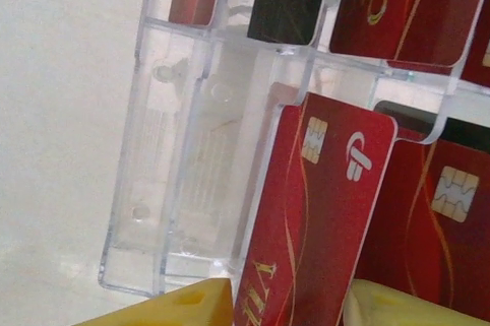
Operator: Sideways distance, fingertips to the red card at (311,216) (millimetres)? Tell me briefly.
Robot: 5 mm right, approximately.
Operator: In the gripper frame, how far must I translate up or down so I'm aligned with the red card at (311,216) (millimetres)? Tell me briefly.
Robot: It's 16 mm up.
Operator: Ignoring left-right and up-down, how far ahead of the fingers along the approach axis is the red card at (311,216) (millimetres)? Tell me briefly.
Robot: Looks like 10 mm.
